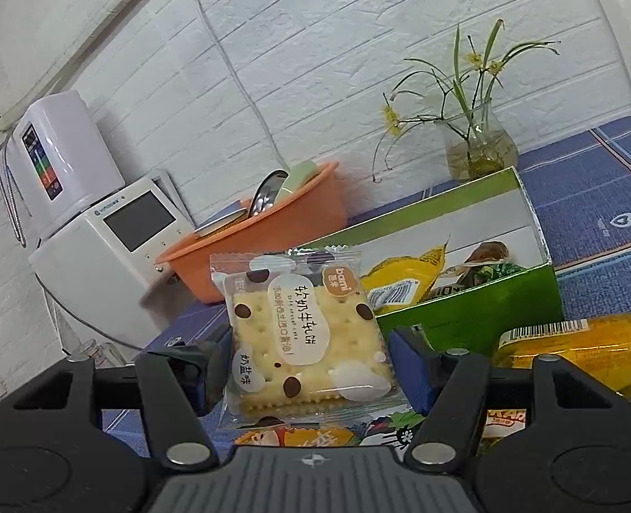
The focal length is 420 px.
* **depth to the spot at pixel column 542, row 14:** 51.2 centimetres
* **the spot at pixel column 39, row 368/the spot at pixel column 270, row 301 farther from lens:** the spot at pixel column 39, row 368
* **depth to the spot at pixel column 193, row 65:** 78.9 centimetres
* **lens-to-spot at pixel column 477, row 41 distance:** 57.9 centimetres
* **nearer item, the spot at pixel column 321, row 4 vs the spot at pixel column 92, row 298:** the spot at pixel column 321, row 4
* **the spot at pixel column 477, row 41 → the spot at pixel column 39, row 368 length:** 131.2 centimetres
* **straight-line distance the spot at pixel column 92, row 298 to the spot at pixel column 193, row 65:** 58.5 centimetres
